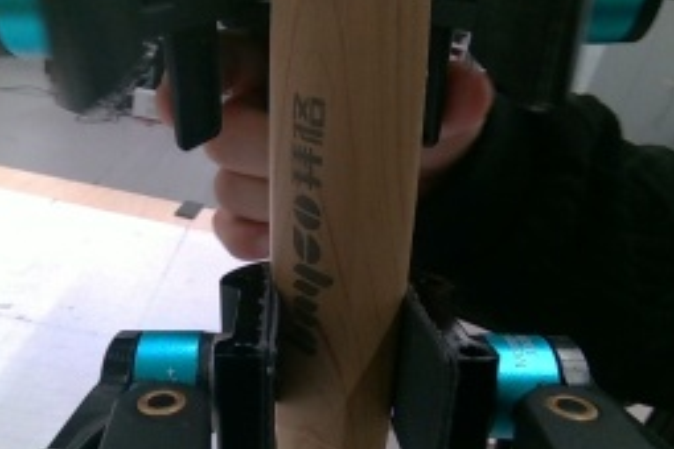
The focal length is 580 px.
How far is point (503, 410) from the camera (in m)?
0.075
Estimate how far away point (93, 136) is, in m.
2.777
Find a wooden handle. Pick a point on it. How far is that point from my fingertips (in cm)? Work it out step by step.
Where the fingertips would meet: at (324, 322), depth ≈ 11.4 cm
Wooden handle: at (350, 14), depth ≈ 7.1 cm
Forward = object depth - fingertip depth = 7.1 - 11.4 = -4.3 cm
Right of the fingertips ≈ 0.0 cm
Down from the fingertips ≈ -4.1 cm
Total distance = sqrt(forward^2 + right^2 + down^2) = sqrt((-4.3)^2 + 0.0^2 + (-4.1)^2) = 5.9 cm
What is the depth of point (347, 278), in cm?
8.5
